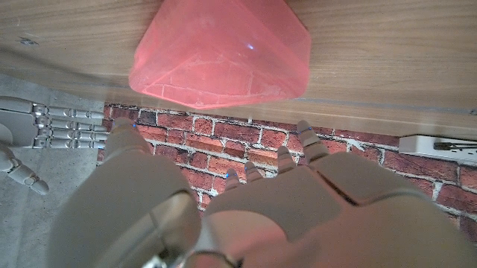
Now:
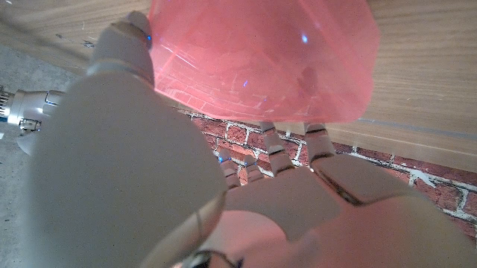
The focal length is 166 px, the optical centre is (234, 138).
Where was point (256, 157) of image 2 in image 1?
[224, 145]
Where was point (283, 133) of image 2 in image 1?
[245, 120]
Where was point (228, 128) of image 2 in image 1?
[194, 121]
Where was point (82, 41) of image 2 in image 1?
[18, 38]
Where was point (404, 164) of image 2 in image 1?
[342, 136]
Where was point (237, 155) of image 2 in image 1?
[205, 146]
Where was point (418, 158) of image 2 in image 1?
[352, 129]
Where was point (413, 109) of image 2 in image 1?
[326, 86]
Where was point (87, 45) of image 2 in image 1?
[24, 41]
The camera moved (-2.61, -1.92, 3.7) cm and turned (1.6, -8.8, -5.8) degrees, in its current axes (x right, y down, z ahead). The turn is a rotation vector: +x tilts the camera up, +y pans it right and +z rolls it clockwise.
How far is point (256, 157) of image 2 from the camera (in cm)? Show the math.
Match in image 1: (224, 145)
Lens distortion: small
Corrected for the turn = (224, 145) rotated by (-1.6, 8.8, 5.8) degrees = (249, 150)
Shift in x = 249 - 256 = -7 px, too small to triangulate
Depth: about 63.0 cm
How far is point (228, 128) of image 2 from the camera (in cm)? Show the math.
Match in image 1: (194, 121)
Lens distortion: small
Corrected for the turn = (194, 121) rotated by (-1.6, 8.8, 5.8) degrees = (222, 123)
Shift in x = 222 - 228 = -6 px, too small to triangulate
Depth: about 69.2 cm
